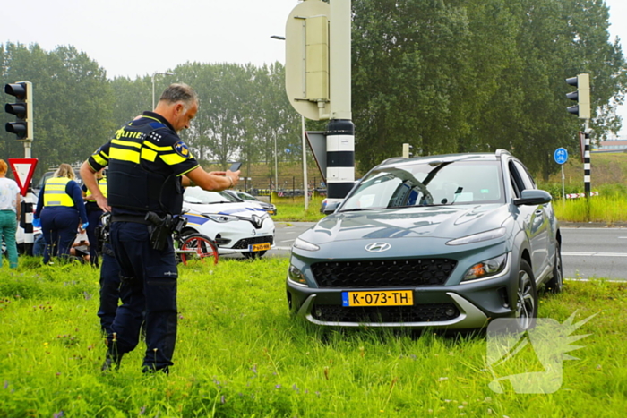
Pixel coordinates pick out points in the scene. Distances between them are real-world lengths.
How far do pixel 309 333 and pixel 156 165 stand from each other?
1.93 metres

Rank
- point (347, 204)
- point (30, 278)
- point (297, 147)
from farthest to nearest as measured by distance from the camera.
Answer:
point (297, 147) → point (30, 278) → point (347, 204)

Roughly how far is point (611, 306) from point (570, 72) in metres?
43.8

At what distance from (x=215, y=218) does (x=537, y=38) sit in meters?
40.8

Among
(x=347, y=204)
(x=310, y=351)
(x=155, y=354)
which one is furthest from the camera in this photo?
(x=347, y=204)

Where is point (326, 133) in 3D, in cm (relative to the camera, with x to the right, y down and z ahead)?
(15, -87, 746)

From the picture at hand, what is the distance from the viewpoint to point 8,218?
391 inches

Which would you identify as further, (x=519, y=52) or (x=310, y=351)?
(x=519, y=52)

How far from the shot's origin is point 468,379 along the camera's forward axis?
3.75m

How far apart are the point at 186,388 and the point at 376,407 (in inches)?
38.5

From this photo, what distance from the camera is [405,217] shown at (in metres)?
5.33

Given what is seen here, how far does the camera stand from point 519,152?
154ft

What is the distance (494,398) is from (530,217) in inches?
112

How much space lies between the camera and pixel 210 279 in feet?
29.2

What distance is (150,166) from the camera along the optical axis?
12.8 feet

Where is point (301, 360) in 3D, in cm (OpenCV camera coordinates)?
(-8, 105, 448)

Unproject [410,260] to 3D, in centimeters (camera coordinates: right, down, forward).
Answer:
(69, 36, 460)

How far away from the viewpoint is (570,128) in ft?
147

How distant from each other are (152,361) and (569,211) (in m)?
18.7

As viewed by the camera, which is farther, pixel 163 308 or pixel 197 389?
pixel 163 308

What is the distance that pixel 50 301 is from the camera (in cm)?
698

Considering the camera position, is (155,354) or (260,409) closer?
(260,409)

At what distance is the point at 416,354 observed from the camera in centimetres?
435
